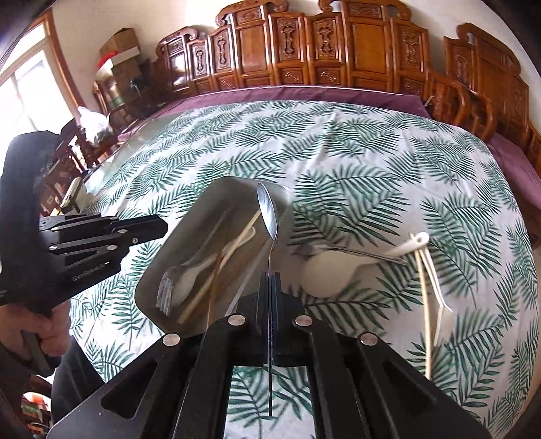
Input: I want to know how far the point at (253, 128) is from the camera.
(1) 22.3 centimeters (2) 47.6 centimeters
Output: 2
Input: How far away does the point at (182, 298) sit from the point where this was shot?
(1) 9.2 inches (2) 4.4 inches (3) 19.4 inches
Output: 1
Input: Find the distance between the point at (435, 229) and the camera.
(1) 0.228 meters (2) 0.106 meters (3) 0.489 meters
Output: 1
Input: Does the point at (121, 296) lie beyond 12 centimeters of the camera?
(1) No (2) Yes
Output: 2
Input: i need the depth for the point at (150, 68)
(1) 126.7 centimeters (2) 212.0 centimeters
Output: 1
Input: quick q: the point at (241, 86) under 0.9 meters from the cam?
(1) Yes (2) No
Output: 2
